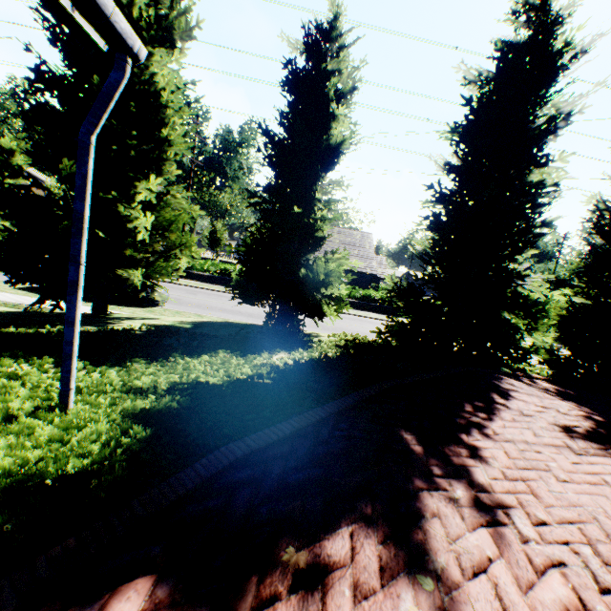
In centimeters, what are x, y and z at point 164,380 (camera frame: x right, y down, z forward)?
(-185, 98, 400)

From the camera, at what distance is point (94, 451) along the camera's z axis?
2359 mm

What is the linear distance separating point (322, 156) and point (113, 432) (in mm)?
8093

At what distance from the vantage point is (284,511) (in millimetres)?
2125

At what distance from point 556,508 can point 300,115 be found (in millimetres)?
8741

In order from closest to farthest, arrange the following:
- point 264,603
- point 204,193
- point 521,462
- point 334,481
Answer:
point 264,603 < point 334,481 < point 521,462 < point 204,193

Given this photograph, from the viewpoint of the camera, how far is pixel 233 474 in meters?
2.39

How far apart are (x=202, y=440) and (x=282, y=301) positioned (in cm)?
689

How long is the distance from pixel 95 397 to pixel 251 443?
1.81 metres

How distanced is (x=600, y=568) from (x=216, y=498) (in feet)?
8.77

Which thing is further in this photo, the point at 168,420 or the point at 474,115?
the point at 474,115

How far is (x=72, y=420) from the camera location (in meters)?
2.71

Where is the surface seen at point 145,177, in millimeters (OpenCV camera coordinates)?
(-4666, -3747, 8914)

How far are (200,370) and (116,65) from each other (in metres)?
3.89

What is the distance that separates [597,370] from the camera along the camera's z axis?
966 cm

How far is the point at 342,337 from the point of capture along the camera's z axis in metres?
9.59

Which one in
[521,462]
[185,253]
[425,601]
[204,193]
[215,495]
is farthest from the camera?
[204,193]

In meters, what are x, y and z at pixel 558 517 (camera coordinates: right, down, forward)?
(2.08, 1.75, 2.51)

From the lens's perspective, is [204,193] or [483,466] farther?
[204,193]

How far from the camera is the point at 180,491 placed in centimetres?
209

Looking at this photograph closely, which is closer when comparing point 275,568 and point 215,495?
point 275,568

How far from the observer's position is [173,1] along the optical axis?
25.1 ft

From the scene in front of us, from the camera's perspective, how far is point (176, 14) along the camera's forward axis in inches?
338
